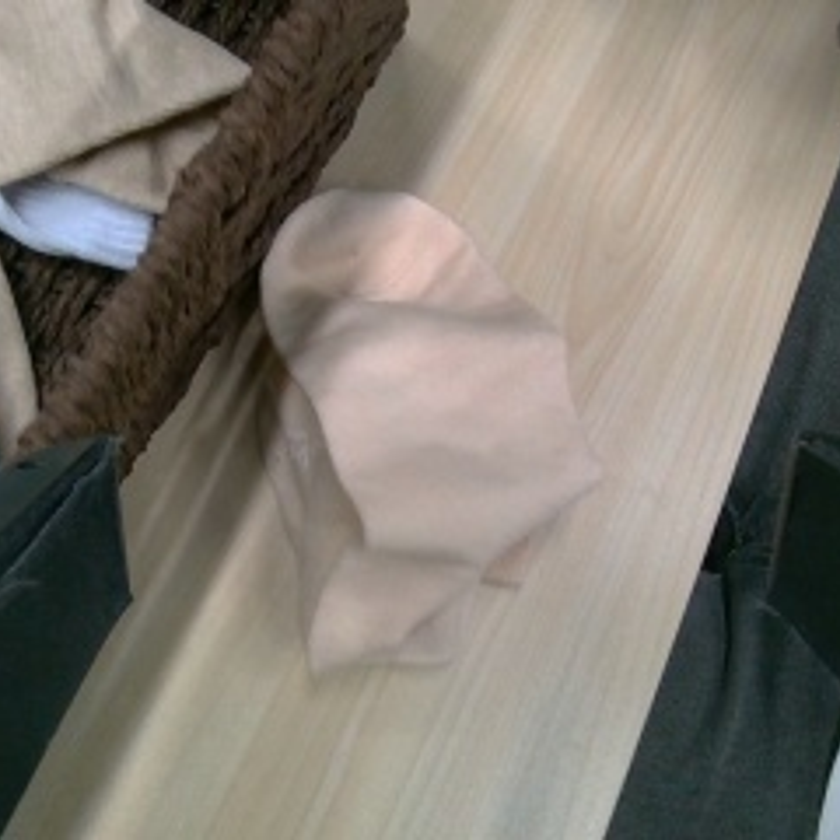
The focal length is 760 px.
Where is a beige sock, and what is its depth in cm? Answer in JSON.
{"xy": [404, 411], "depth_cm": 19.5}
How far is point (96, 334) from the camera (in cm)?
11.1
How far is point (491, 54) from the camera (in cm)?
27.5
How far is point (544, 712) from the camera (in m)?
0.229
